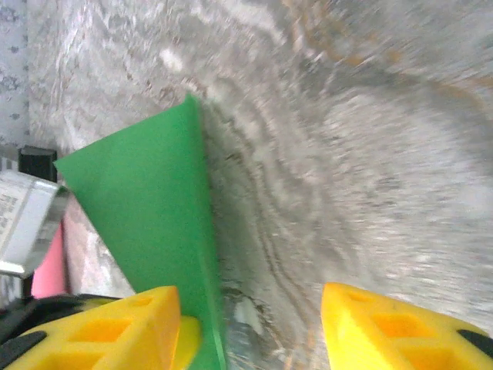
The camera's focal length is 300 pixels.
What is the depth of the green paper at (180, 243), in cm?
17.2
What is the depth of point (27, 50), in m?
0.507
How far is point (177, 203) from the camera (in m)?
0.166
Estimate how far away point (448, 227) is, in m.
0.105
